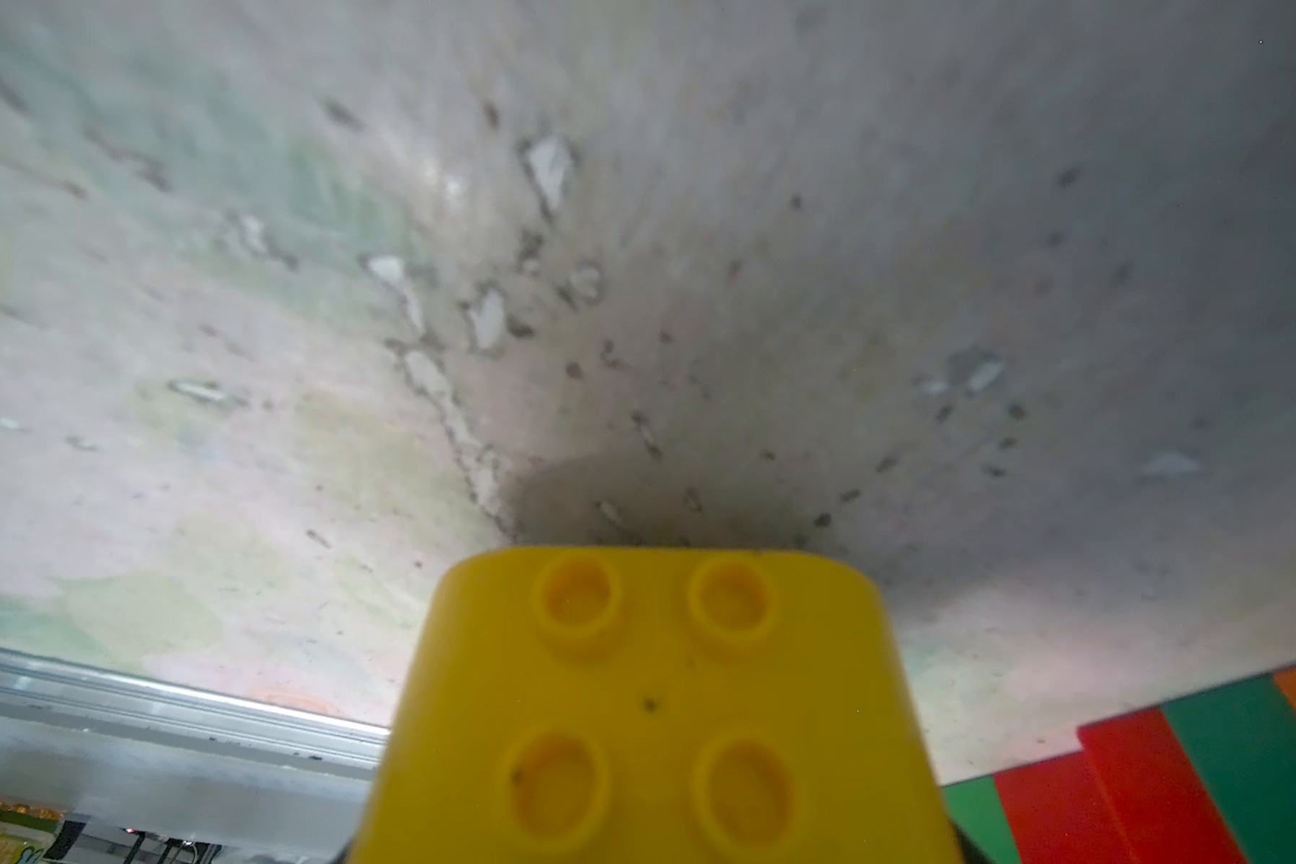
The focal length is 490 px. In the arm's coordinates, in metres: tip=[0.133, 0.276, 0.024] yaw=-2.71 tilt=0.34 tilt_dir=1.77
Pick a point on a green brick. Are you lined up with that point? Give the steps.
Green brick: pixel (1212, 721)
Spot straight below the gripper: (648, 649)
Gap right in the image ≈ 0.115 m
Gap up in the image ≈ -0.003 m
Image right, in the arm's axes = (cos(yaw), sin(yaw)) = (cos(-2.71), sin(-2.71)) = (-0.908, -0.418)
Image up, in the arm's axes = (-sin(yaw), cos(yaw)) = (0.418, -0.908)
Move = gap right × image right + gap up × image up = 0.115 × (-0.908, -0.418) + (-0.003) × (0.418, -0.908) = (-0.106, -0.045) m
Target = tip + move = (0.133, 0.276) + (-0.106, -0.045) = (0.027, 0.231) m
Distance to move = √((-0.106)² + (-0.045)²) = 0.115 m
Lined up (within 0.02 m)? 0.115 ≥ 0.02, so no
